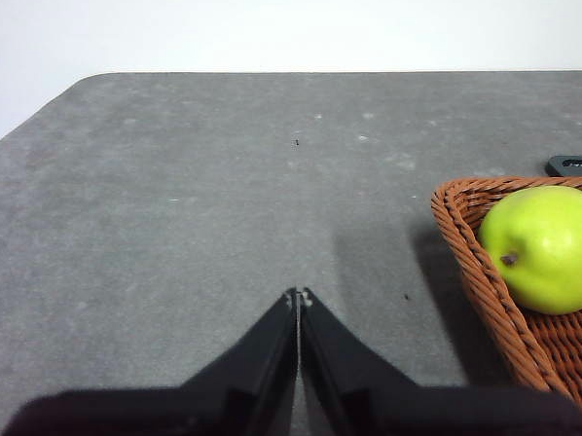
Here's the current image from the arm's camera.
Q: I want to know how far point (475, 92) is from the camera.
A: Around 25.4 inches
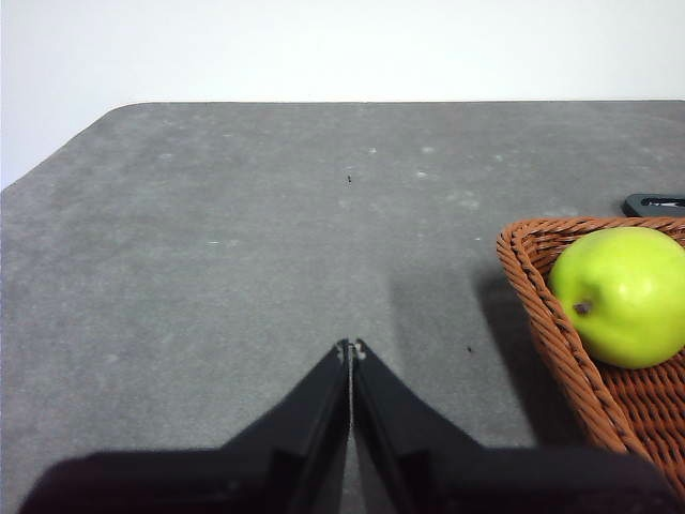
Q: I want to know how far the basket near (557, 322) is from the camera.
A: Around 8.7 inches
